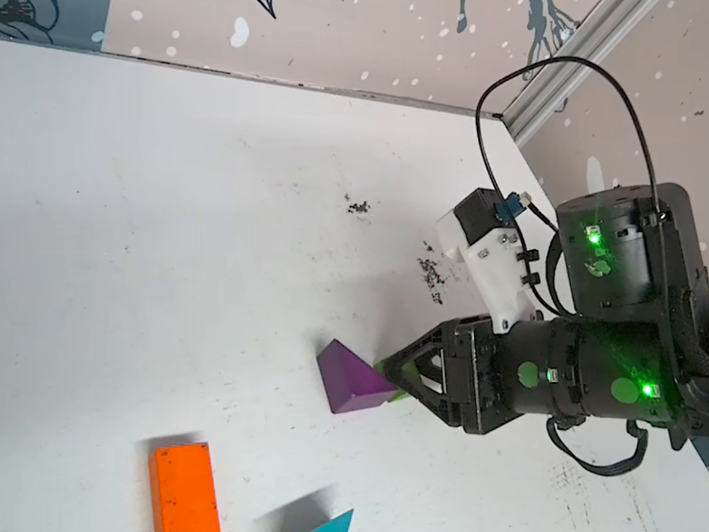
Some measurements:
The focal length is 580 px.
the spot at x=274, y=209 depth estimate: 50 centimetres.
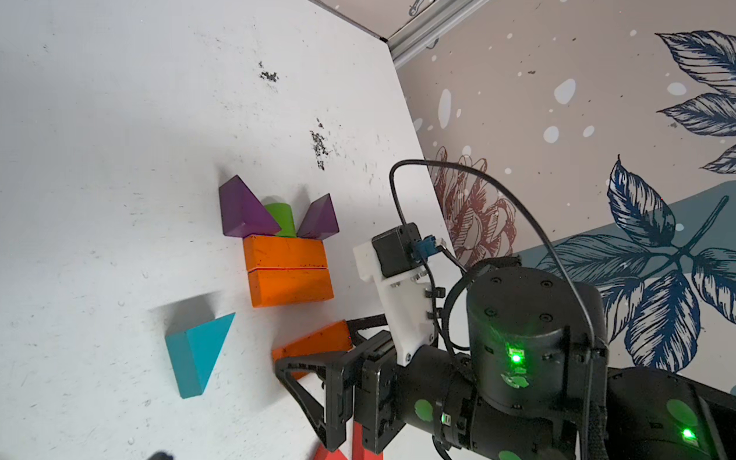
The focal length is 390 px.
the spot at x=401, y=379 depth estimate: 28 centimetres.
